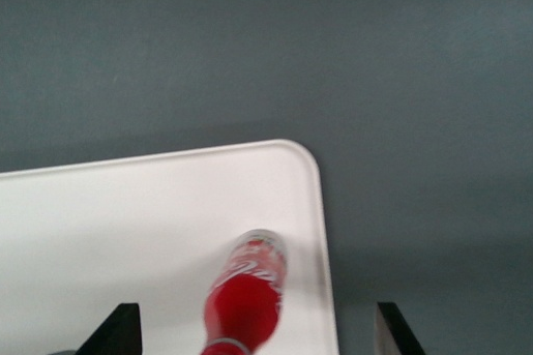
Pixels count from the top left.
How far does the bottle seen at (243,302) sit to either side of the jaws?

left 0.012m

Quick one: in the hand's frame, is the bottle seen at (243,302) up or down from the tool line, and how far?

down 0.037m

